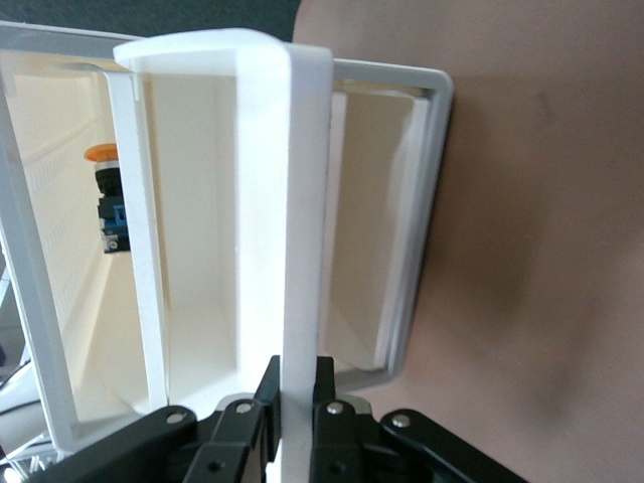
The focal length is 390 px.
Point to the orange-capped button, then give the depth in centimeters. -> (104, 191), 26.4 cm
